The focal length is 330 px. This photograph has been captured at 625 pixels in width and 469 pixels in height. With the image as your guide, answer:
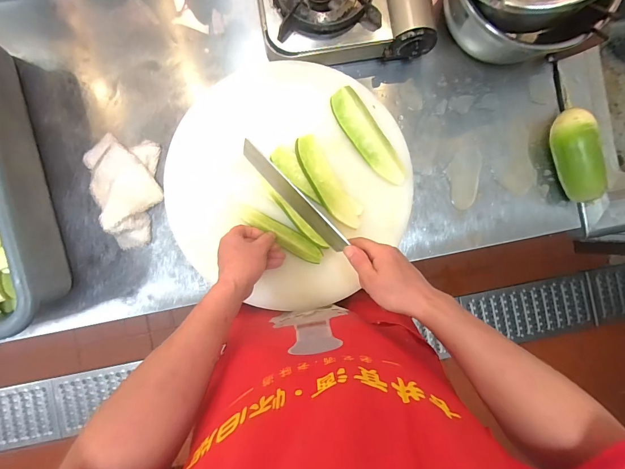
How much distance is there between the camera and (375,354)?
335 mm

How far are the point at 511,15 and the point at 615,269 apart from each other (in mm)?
1482

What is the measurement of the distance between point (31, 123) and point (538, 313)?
180.5 centimetres

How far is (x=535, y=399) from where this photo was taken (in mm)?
319

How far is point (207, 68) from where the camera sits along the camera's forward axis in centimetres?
61.2

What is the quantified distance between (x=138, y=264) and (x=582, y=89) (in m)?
0.90

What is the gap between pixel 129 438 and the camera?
0.31m

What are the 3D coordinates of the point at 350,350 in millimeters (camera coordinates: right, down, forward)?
(39, 119, 335)

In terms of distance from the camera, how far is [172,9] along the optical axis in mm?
611

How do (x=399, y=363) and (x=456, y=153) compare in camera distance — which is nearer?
(x=399, y=363)

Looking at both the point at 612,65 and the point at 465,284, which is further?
the point at 465,284

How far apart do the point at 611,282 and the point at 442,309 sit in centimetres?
162.8

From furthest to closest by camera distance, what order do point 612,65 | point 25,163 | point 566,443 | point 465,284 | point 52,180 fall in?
point 465,284, point 612,65, point 52,180, point 25,163, point 566,443

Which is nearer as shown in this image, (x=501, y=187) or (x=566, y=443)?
(x=566, y=443)

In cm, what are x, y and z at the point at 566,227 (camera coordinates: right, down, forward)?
(49.1, -1.3, 63.6)

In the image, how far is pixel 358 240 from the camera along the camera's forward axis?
0.46 m

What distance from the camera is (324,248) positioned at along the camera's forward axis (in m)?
0.55

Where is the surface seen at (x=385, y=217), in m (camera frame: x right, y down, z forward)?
(0.128, -0.030, 0.572)

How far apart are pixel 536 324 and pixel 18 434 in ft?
7.31

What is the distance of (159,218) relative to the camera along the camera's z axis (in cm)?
60.1

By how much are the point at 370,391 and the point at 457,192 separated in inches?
18.54

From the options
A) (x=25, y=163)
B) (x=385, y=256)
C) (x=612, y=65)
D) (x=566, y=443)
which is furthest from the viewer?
(x=612, y=65)

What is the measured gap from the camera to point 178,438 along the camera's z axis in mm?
351
